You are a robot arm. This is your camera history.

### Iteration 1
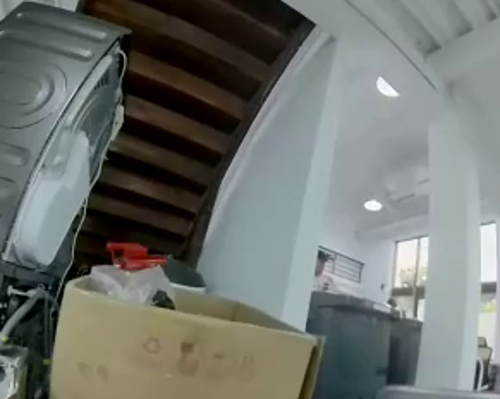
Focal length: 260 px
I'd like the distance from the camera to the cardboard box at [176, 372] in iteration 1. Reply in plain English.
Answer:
The estimated depth of the cardboard box at [176, 372] in iteration 1 from the camera is 0.40 m.

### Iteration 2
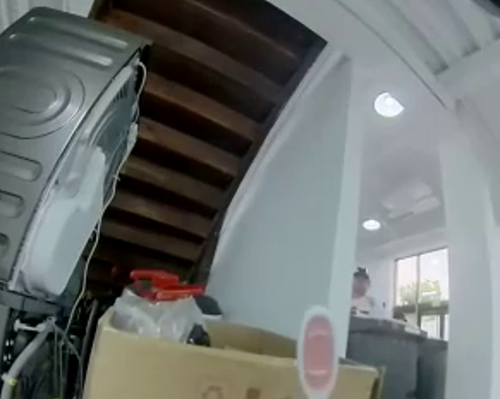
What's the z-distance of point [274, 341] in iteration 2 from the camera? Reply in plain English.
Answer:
Seen from the camera, point [274, 341] in iteration 2 lies at a depth of 0.83 m.
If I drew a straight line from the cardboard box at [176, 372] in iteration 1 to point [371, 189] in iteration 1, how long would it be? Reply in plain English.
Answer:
Taking depth into account, the cardboard box at [176, 372] in iteration 1 and point [371, 189] in iteration 1 are 3.67 m apart.
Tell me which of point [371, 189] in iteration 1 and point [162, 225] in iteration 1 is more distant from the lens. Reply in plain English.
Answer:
As for point [371, 189] in iteration 1 and point [162, 225] in iteration 1, the farther away is point [371, 189] in iteration 1.
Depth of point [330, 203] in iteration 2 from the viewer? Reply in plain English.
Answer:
Point [330, 203] in iteration 2 lies at roughly 0.96 m from the camera.
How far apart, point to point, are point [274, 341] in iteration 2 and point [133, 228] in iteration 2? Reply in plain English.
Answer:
Point [274, 341] in iteration 2 and point [133, 228] in iteration 2 are 1.65 m apart.
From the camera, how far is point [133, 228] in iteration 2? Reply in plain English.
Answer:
The estimated depth of point [133, 228] in iteration 2 from the camera is 2.10 m.
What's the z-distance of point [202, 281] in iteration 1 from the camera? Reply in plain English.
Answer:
Judging by eye, point [202, 281] in iteration 1 is 1.45 m from the camera.
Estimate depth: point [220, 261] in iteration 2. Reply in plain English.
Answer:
Point [220, 261] in iteration 2 sits 2.15 m from the camera.
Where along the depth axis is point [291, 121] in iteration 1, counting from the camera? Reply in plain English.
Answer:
From where the picture was taken, point [291, 121] in iteration 1 is about 1.48 m away.
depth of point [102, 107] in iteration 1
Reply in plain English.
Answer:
Point [102, 107] in iteration 1 sits 1.01 m from the camera.
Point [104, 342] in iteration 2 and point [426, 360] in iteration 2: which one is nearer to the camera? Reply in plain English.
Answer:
Comparing point [104, 342] in iteration 2 with point [426, 360] in iteration 2, the nearer to the camera is point [104, 342] in iteration 2.
